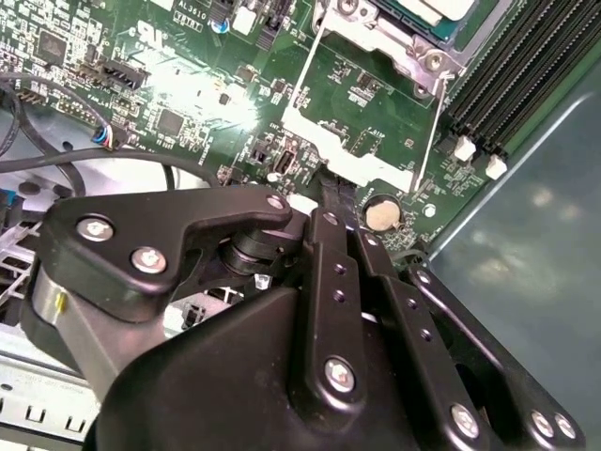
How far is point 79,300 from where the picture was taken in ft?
0.226

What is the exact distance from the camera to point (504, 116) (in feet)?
0.593

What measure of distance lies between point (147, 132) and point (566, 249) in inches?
7.79

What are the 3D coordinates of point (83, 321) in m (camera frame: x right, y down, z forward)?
(-0.039, 0.018, 0.067)

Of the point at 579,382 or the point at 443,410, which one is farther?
the point at 579,382

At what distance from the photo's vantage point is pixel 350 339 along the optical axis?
0.072 m

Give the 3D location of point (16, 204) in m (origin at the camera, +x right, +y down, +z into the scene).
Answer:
(-0.121, -0.008, 0.158)

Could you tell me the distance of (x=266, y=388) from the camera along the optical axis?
0.062m

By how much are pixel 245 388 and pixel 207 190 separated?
5.9cm

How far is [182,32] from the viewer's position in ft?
0.536

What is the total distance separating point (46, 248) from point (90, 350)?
0.067ft

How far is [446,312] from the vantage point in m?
0.107

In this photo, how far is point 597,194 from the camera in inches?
5.77

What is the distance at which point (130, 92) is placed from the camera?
7.00 inches

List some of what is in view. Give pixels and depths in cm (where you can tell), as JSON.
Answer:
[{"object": "silver cpu cover", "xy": [395, 41], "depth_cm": 16.0}, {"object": "flat silver plate", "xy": [353, 169]}]

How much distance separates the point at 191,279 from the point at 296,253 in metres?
0.033

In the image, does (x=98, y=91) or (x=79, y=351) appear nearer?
(x=79, y=351)

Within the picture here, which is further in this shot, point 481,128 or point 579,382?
point 481,128
